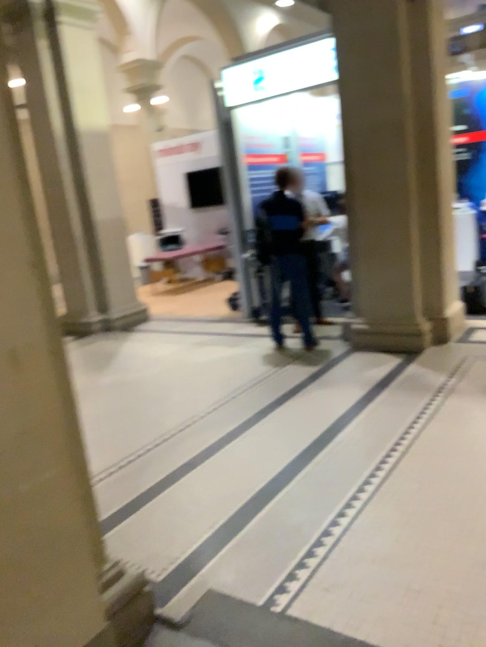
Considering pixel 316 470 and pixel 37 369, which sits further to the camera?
pixel 316 470

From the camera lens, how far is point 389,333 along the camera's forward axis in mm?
4789

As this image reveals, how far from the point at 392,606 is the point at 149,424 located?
2.31m

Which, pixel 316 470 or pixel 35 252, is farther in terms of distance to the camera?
pixel 316 470

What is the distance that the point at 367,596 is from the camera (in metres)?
2.02

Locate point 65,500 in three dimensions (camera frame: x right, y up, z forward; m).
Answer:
(-0.52, -0.55, 1.62)

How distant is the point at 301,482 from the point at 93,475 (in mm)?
1229

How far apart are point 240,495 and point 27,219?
1.87 meters

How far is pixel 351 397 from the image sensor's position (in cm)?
400

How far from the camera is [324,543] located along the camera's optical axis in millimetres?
2354

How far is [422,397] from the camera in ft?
12.6

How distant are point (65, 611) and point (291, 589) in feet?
2.86

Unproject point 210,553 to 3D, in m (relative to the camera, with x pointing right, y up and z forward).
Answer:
(-0.14, -1.03, 2.38)

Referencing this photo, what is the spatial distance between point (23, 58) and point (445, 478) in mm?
2576

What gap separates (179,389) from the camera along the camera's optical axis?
4629mm

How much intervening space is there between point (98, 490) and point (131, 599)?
1.16m

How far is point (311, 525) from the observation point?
8.18 ft

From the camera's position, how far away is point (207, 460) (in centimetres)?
326

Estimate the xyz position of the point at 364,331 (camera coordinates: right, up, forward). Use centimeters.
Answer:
(111, -13, 495)

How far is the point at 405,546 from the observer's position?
2270 mm
